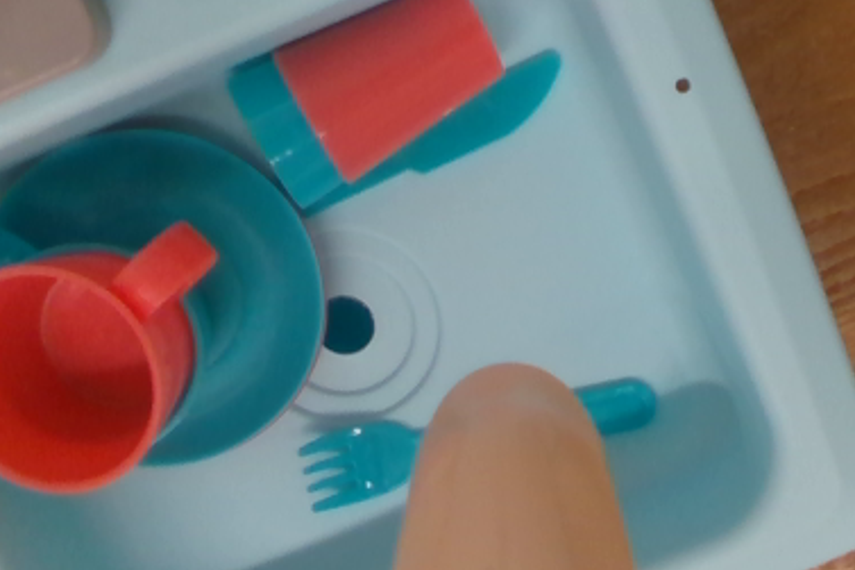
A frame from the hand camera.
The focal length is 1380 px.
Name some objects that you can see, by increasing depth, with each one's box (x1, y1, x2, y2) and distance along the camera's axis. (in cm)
- teal toy knife: [306, 50, 560, 216]; 40.0 cm
- teal toy fork: [299, 377, 658, 511]; 41.4 cm

